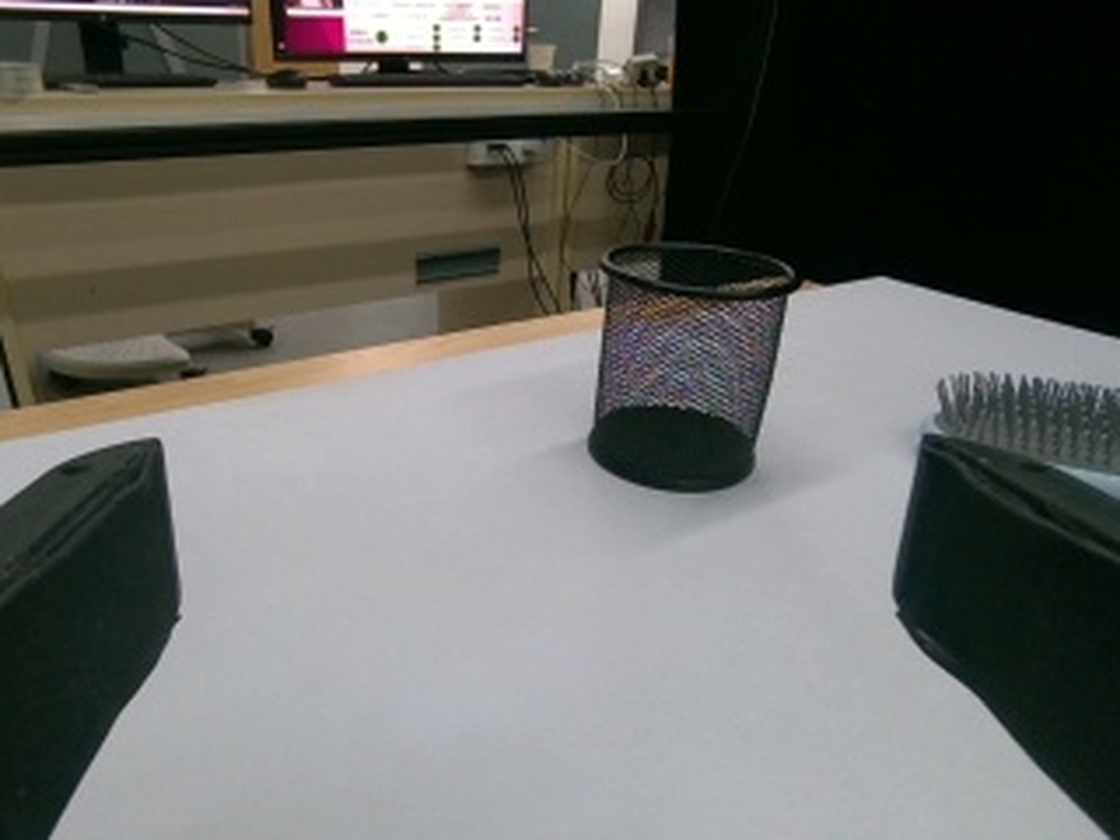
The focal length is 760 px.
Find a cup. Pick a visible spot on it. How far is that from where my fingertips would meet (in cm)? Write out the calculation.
Where the fingertips would meet: pixel (517, 470), depth ≈ 11.4 cm
Cup: pixel (694, 295), depth ≈ 31.4 cm
Forward = object depth - fingertip depth = 31.4 - 11.4 = 20.0 cm
Right of the fingertips ≈ 9.1 cm
Down from the fingertips ≈ -5.9 cm
Total distance = √(forward² + right² + down²) = √(20.0² + 9.1² + (-5.9)²) = 22.8 cm
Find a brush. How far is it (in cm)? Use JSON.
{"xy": [1114, 432], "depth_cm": 37.4}
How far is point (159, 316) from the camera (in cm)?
143.7
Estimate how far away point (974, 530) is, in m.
0.079
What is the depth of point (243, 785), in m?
0.211
